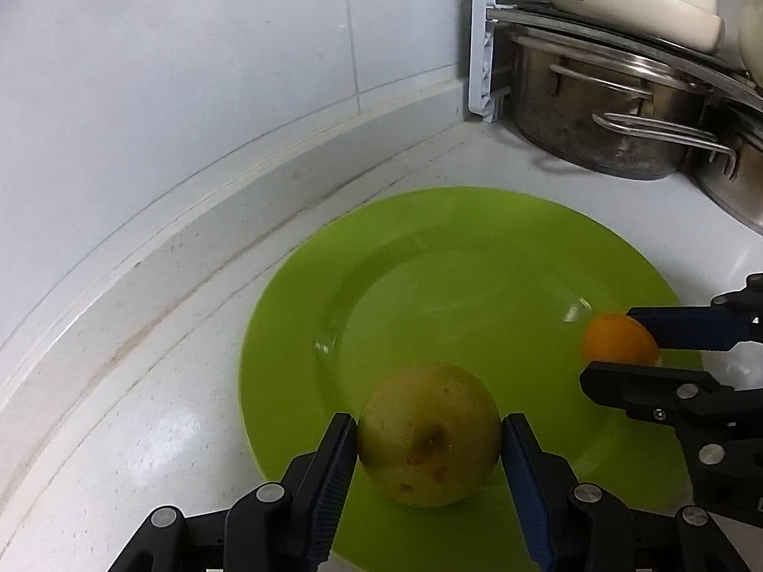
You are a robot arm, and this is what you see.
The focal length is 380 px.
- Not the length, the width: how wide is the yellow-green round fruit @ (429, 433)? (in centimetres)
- 4.3 cm
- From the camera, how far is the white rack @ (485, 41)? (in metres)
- 0.261 m
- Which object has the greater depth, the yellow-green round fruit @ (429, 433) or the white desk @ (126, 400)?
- the white desk
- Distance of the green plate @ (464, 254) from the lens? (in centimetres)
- 21.2 cm
